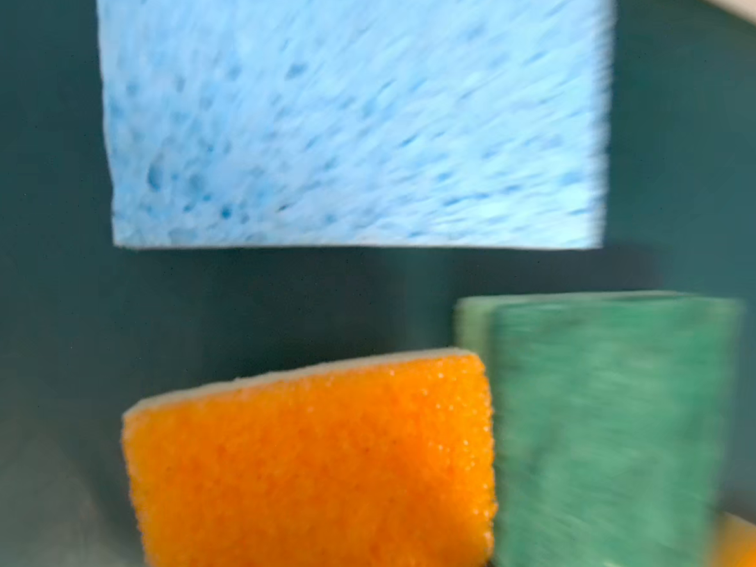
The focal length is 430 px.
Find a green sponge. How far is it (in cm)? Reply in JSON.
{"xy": [608, 369], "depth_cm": 11.3}
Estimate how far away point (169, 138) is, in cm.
9.4
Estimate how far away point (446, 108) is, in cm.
10.4
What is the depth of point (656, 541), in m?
0.124
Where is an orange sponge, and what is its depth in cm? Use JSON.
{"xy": [313, 481], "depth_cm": 7.3}
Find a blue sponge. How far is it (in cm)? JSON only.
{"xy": [355, 65], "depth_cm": 9.9}
